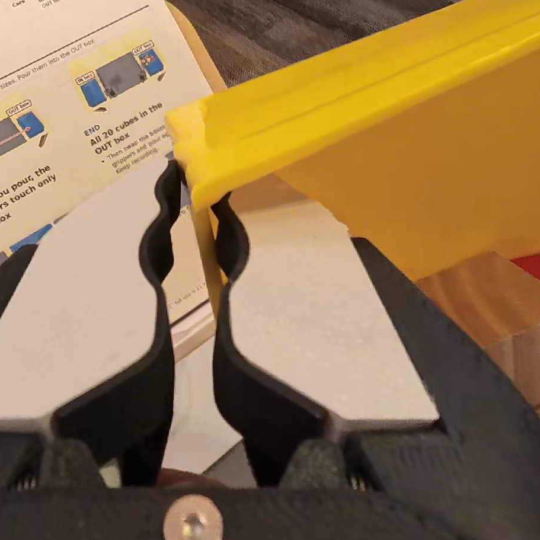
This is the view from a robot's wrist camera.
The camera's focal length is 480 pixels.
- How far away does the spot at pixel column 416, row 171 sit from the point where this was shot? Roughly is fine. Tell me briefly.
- Around 9 inches.
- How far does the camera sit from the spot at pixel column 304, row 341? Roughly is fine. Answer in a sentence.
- I'd say 3 inches.
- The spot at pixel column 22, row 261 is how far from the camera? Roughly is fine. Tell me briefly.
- Roughly 3 inches.
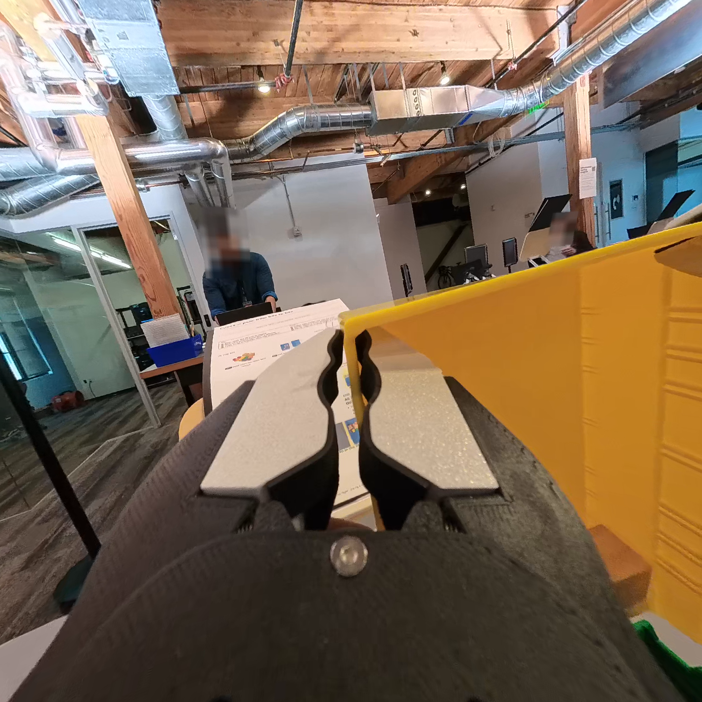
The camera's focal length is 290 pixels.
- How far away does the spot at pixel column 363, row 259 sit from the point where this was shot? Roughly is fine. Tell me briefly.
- Around 191 inches.
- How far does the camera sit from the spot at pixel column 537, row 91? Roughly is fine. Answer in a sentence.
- I'd say 132 inches.
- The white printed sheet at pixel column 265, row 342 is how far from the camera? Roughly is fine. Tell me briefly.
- Roughly 21 inches.
